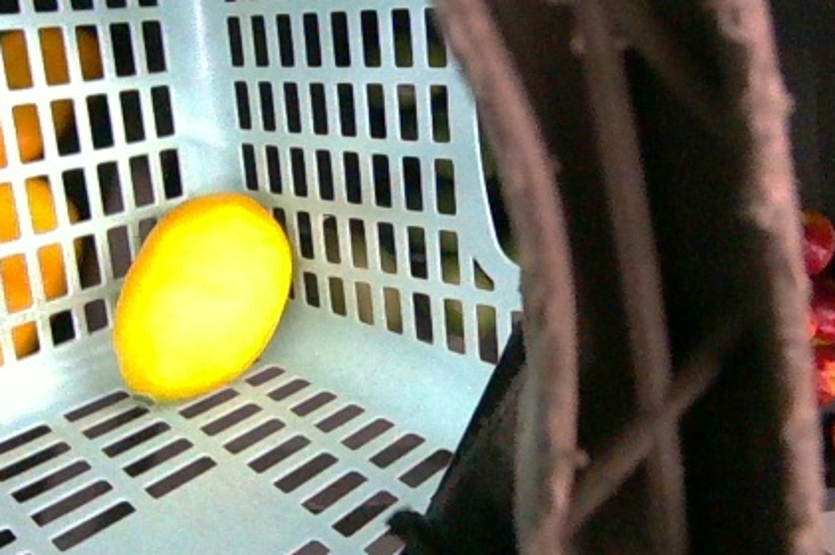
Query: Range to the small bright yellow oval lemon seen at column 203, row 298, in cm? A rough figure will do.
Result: 30 cm
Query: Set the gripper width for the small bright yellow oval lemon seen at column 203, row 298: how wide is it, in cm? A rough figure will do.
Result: 6 cm
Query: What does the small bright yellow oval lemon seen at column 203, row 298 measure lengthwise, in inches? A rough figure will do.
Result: 3 in
